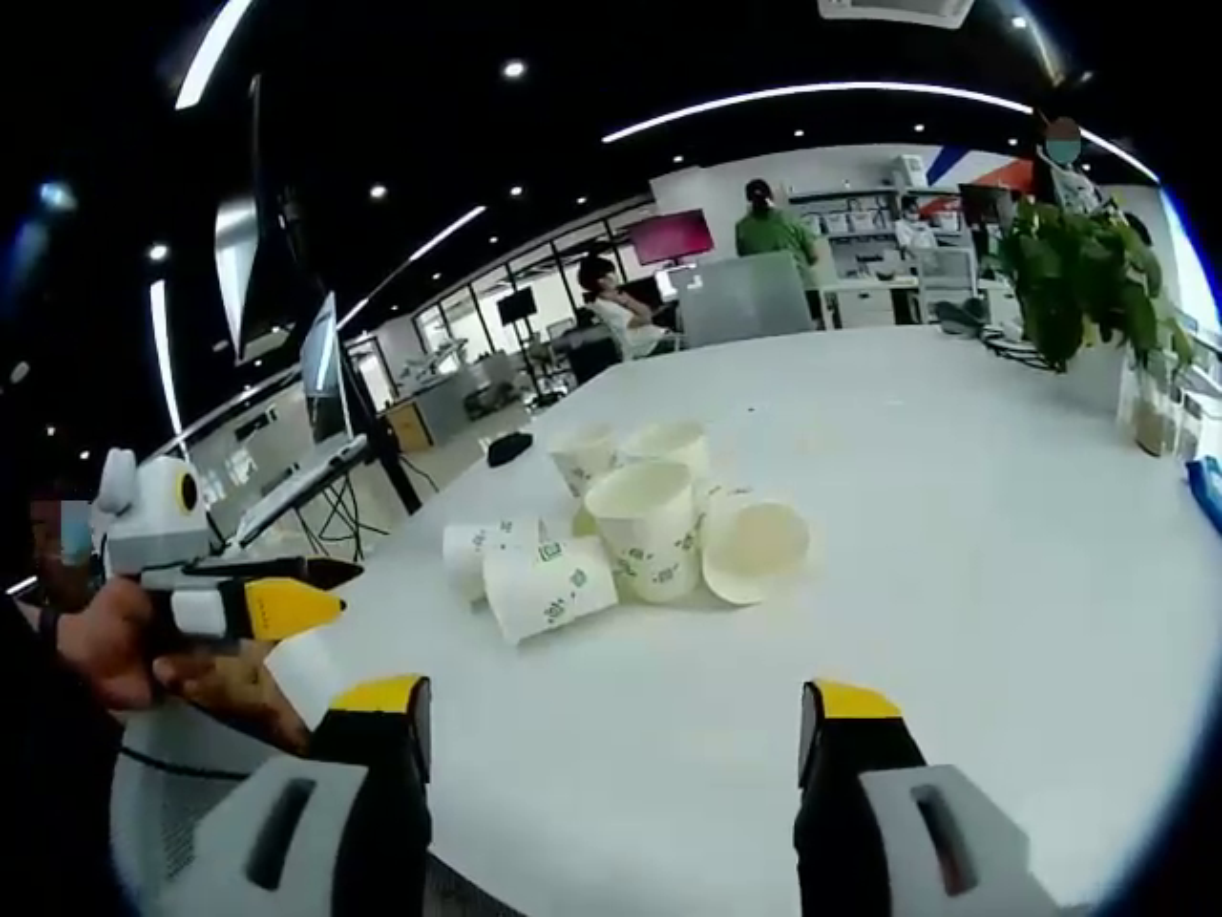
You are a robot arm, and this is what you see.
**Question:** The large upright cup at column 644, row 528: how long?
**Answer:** It measures roughly 10.7 cm.

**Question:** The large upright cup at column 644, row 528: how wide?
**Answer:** Maybe 6.5 cm.

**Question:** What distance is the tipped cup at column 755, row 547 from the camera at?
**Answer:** I'd estimate 24.1 cm.

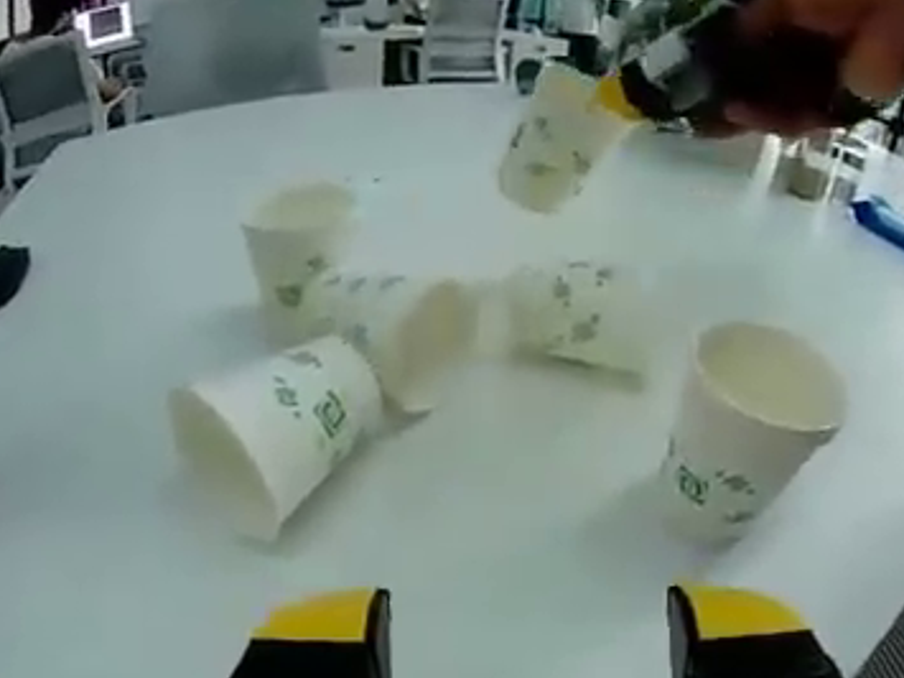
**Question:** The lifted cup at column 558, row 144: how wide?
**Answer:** Maybe 5.5 cm.

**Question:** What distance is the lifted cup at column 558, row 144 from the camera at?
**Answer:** I'd estimate 31.2 cm.

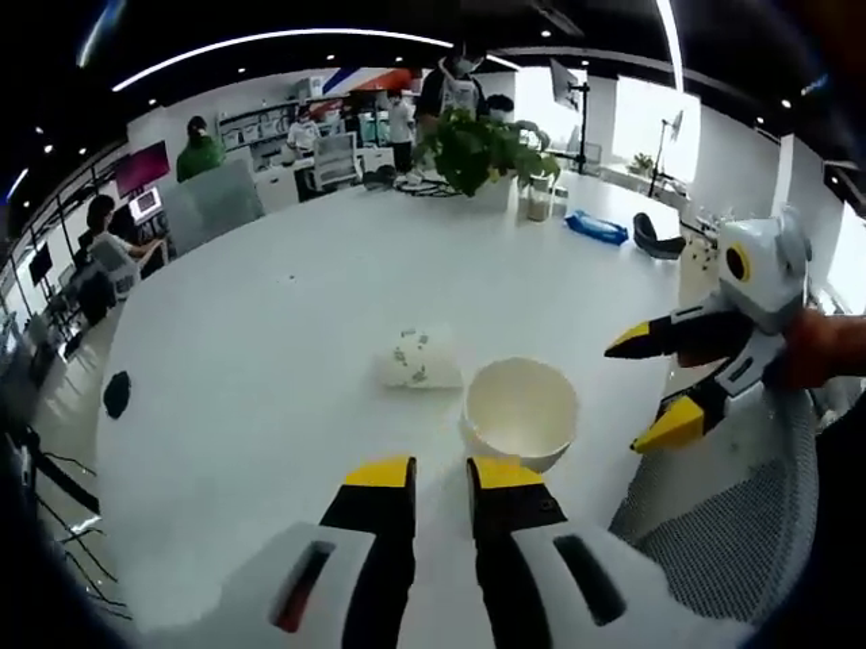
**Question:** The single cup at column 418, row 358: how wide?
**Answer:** Maybe 7.2 cm.

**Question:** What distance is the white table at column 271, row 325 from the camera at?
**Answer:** I'd estimate 38.2 cm.

